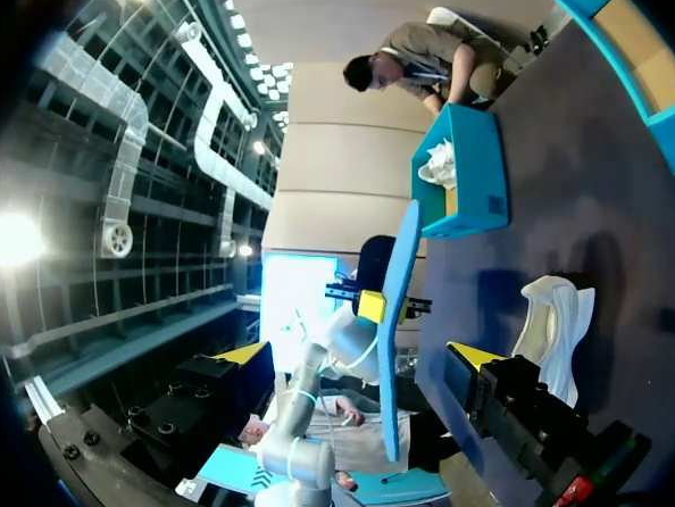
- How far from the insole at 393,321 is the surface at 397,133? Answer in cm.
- 262.3 cm
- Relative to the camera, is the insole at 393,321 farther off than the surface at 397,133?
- No
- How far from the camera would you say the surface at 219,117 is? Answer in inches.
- 186.4 in
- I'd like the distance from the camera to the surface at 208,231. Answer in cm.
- 558.4 cm
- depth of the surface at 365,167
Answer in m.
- 2.347 m
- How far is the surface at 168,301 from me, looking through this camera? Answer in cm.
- 439.4 cm
